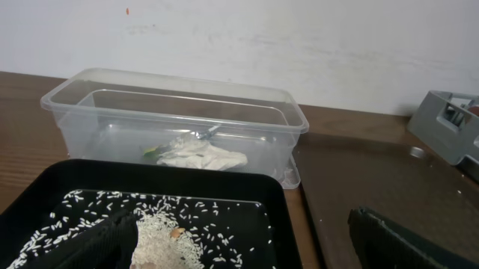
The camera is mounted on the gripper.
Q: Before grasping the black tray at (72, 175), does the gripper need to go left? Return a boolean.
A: true
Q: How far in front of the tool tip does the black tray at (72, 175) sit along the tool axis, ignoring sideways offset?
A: around 6.5 in
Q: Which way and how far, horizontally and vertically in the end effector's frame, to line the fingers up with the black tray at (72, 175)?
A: 7.9 in to the left and 3.8 in down
